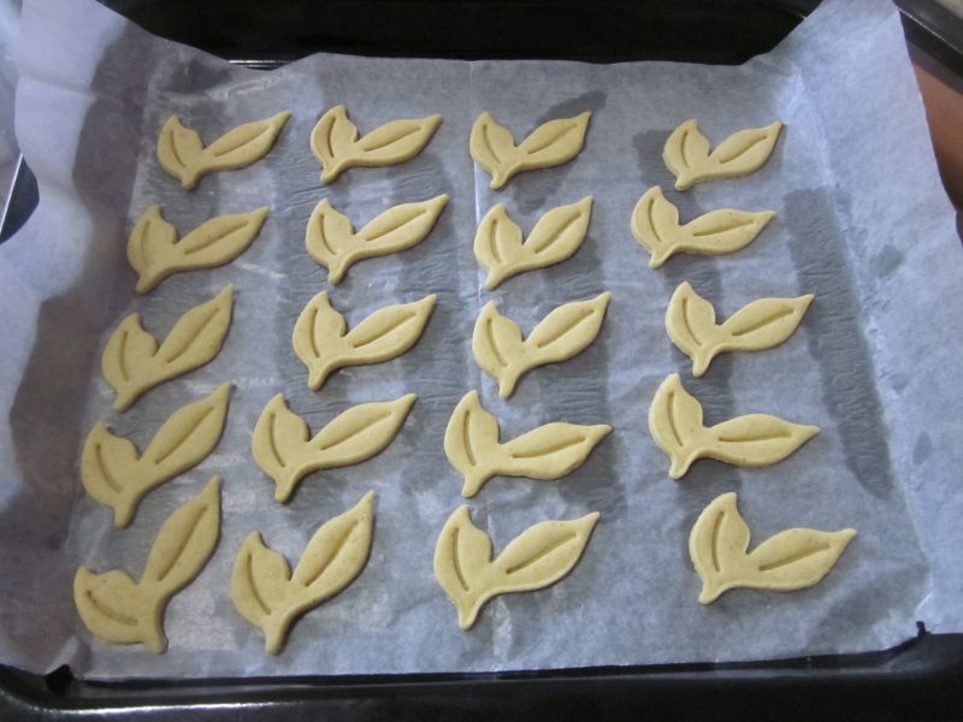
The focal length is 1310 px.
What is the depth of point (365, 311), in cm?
61.0
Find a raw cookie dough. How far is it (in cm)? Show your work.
Location: (158, 578)
Opposite edges: (96, 634), (219, 480)
Size in the image = √((219 - 96)² + (634 - 480)²) = 197 px
Physical size ≈ 8.0 cm
Distance from the camera = focal length × physical size / size in the image = 1310 × 8.0 / 197 = 53.2 cm
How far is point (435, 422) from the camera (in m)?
0.58
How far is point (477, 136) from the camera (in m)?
0.65
